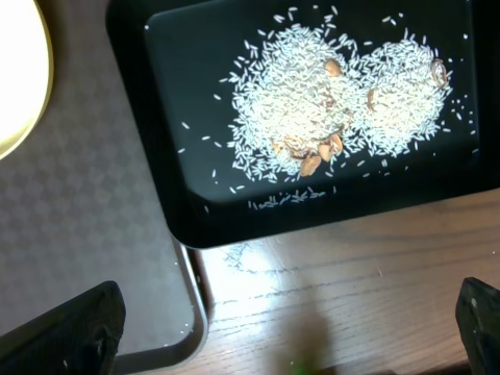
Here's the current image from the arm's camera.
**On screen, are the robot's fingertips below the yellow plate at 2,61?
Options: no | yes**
yes

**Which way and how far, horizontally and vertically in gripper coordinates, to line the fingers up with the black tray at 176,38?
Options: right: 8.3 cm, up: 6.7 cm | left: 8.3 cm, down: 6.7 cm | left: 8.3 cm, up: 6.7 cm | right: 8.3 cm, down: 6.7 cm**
left: 8.3 cm, up: 6.7 cm

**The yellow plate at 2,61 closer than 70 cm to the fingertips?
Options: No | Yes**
Yes

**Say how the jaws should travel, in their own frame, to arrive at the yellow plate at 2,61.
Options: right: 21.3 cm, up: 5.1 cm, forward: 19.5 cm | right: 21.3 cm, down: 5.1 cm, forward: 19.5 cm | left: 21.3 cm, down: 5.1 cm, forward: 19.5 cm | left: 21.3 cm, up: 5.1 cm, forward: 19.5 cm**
left: 21.3 cm, up: 5.1 cm, forward: 19.5 cm

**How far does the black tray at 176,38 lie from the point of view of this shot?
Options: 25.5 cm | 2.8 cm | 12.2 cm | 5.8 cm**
25.5 cm

